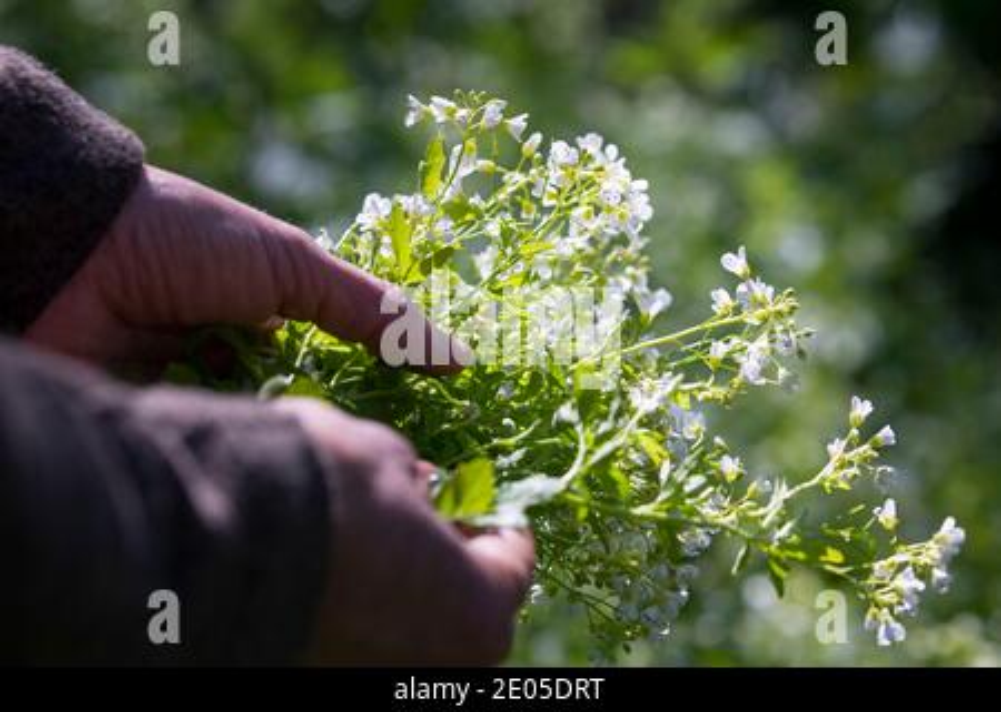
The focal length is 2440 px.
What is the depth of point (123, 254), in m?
0.817
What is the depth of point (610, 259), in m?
0.853
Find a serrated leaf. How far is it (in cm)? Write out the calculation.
Location: (521, 499)
Edges: (479, 523), (557, 477)
Size in the image = √((557 - 479)² + (523 - 477)²) = 91 px
Physical size ≈ 2.9 cm
Distance = focal length × physical size / size in the image = 2440 × 2.9 / 91 = 77.8 cm
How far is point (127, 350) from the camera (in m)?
0.835
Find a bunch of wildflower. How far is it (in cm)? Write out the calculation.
Location: (592, 381)
Edges: (372, 194), (899, 635)
Size in the image = √((899 - 372)² + (635 - 194)²) = 687 px
Physical size ≈ 23.9 cm
Distance = focal length × physical size / size in the image = 2440 × 23.9 / 687 = 84.9 cm
